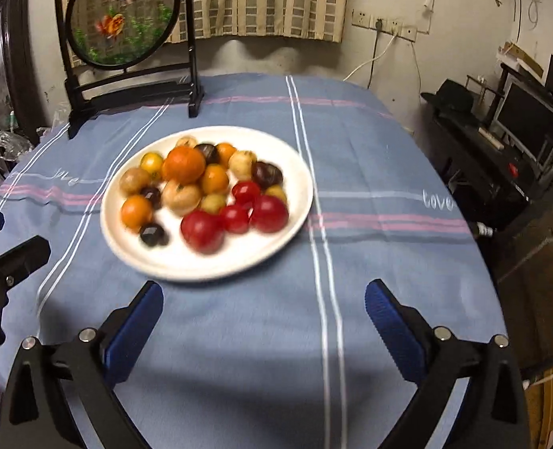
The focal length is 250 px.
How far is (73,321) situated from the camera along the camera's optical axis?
17.3 cm

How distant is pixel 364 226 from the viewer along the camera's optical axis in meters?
0.269

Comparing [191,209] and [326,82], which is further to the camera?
[326,82]

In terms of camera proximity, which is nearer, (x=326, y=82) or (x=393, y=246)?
(x=393, y=246)

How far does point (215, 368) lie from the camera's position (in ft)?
0.566

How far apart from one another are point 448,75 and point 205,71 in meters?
1.292

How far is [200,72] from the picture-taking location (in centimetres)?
98.7

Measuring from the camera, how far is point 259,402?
156 mm

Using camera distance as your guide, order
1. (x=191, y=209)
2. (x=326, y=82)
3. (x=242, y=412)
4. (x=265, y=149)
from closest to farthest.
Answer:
(x=242, y=412)
(x=191, y=209)
(x=265, y=149)
(x=326, y=82)

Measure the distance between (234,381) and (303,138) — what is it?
1.166ft

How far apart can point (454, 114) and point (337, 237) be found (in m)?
1.012

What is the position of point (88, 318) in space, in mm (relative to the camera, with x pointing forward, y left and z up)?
(181, 190, -99)

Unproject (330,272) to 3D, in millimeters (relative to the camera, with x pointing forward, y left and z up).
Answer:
(235, -54, -48)

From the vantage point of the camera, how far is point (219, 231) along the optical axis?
0.734ft

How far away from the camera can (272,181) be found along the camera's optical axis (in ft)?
0.936

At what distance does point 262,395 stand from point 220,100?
54.4 centimetres

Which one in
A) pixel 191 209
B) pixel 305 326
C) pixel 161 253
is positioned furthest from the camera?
pixel 191 209

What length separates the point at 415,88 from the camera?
99.0cm

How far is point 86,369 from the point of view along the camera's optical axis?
4.5 cm

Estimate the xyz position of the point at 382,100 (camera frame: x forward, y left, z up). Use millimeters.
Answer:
(1069, -557, 635)

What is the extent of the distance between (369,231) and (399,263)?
52mm

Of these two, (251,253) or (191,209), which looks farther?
(191,209)

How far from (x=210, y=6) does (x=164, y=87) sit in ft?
2.010
